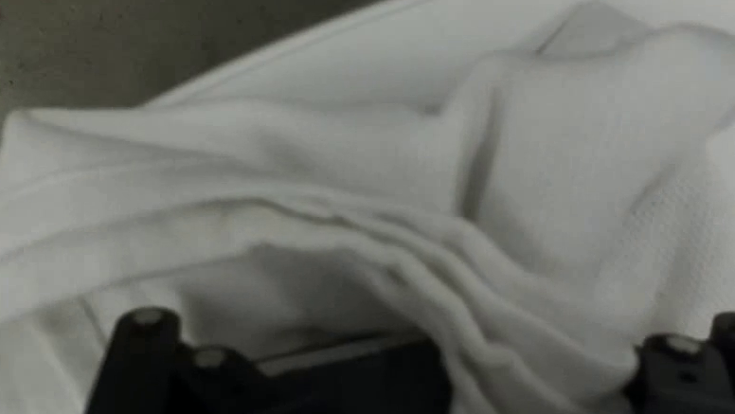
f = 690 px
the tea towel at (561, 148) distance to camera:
14.4 centimeters
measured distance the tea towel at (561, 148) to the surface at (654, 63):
2.3 centimeters
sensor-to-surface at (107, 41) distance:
92.1 centimeters
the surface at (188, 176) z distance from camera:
13.4 centimeters
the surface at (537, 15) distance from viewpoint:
15.0 centimeters
